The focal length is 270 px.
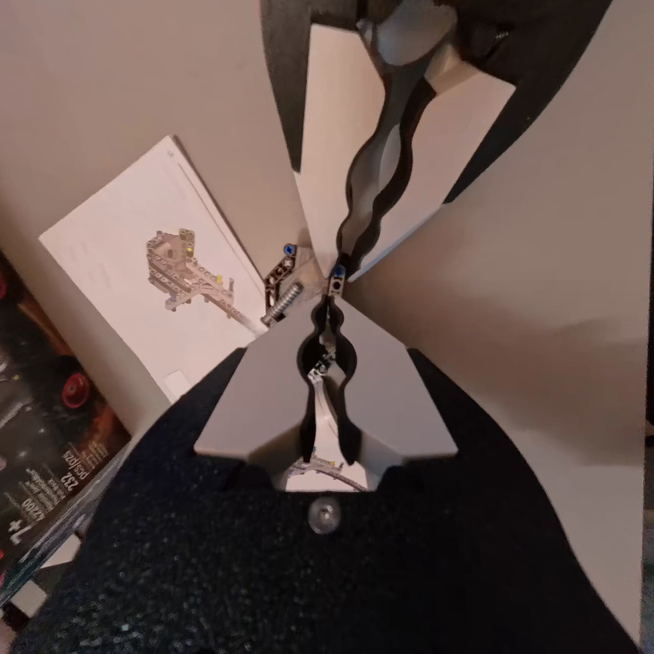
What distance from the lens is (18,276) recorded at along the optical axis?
210 mm

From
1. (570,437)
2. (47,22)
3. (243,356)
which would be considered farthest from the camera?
(570,437)

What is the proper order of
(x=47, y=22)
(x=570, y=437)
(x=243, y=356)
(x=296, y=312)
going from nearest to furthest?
(x=243, y=356), (x=296, y=312), (x=47, y=22), (x=570, y=437)

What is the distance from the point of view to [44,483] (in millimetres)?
189

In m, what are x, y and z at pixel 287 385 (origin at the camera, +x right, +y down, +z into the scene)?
(-0.012, 0.018, 0.083)

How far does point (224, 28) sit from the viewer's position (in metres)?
0.154

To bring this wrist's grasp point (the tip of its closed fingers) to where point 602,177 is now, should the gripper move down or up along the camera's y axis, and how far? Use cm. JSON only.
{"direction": "up", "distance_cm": 7.8}

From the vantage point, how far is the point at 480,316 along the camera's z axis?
8.00 inches

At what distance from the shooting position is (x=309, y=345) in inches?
3.94

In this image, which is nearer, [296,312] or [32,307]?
[296,312]

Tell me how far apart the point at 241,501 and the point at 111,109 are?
0.778ft

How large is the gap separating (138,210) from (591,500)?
45.7 cm

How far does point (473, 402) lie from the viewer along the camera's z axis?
7.7 centimetres

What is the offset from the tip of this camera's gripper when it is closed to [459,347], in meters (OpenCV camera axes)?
(0.103, 0.030, 0.060)

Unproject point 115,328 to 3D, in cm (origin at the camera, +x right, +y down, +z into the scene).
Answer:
(-17.0, 0.2, 22.1)

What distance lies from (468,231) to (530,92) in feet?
0.338

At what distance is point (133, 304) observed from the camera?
0.699 ft

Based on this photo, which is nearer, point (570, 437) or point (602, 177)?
point (602, 177)

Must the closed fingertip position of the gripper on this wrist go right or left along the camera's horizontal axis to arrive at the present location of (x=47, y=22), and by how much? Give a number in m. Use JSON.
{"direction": "left", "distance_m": 0.161}

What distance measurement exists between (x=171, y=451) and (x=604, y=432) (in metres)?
0.324

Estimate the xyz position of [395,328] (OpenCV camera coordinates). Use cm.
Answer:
(5.2, 0.1, 21.0)

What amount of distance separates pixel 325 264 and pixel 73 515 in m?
0.292

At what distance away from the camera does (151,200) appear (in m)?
0.187

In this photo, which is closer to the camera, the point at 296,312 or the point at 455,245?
the point at 296,312

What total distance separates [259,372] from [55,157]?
0.223m

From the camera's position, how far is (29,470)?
0.183 metres

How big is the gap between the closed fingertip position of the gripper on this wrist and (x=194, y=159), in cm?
13.1
